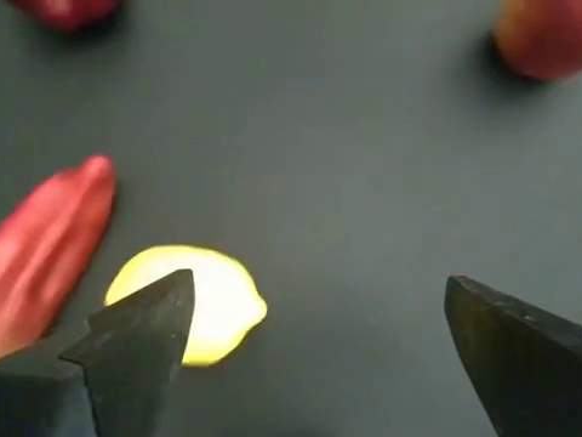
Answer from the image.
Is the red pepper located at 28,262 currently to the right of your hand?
no
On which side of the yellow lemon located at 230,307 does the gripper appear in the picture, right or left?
right
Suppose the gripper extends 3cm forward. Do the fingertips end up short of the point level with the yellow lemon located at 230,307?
yes
